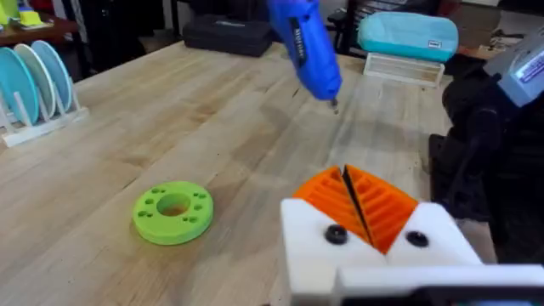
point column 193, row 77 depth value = 0.723 m.
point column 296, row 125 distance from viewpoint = 0.578 m.
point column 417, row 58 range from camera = 0.768 m.
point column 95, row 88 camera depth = 0.638 m.
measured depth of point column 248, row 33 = 0.854 m.
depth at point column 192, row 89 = 0.668 m.
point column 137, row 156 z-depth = 0.465 m.
